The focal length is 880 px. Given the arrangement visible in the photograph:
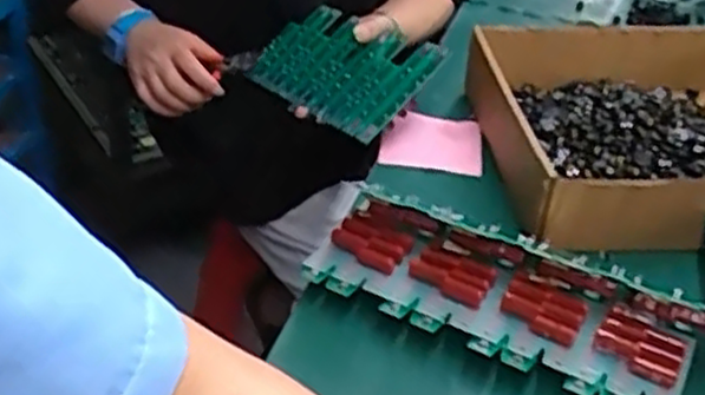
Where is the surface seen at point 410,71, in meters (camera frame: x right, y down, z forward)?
(0.049, -0.106, 0.738)

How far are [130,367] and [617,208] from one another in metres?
0.453

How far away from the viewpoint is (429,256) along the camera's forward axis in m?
0.583

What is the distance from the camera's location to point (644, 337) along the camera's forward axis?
0.540 meters

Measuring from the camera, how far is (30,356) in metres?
0.253

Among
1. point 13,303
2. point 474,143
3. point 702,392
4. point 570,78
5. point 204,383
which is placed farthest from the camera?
point 570,78

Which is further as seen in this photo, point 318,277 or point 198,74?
point 198,74

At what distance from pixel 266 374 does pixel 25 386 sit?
92 millimetres

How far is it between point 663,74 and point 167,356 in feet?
2.163

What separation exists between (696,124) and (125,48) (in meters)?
0.561

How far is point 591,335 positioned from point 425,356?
102mm

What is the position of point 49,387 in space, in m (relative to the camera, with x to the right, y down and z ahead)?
(-0.091, 0.057, 0.260)

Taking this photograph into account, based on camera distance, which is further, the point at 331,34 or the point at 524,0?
the point at 524,0

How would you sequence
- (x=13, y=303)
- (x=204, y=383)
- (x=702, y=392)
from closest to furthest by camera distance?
(x=13, y=303), (x=204, y=383), (x=702, y=392)

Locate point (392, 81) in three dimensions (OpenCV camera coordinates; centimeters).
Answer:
(3.4, -9.9, 74.7)

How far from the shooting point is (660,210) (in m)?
0.641

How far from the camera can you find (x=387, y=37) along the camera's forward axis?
2.591ft

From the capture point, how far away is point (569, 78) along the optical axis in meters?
0.845

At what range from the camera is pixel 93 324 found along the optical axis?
0.888 feet

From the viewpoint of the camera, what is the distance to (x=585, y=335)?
54.2 cm

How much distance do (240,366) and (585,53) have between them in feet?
1.950

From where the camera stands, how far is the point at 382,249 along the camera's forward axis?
1.930 feet

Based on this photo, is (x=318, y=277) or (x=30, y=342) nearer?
(x=30, y=342)
